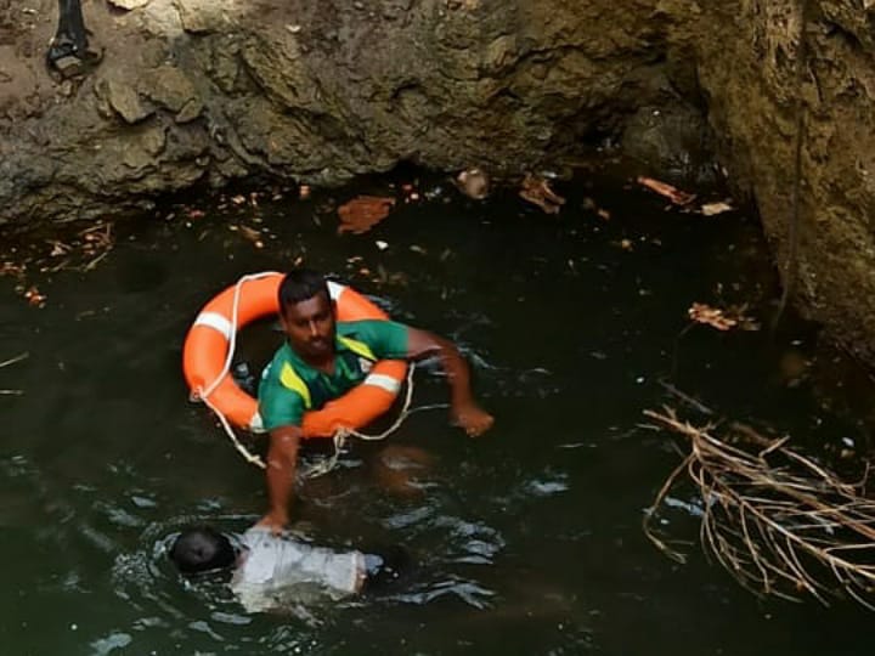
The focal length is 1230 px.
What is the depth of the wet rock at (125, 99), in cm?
618.8
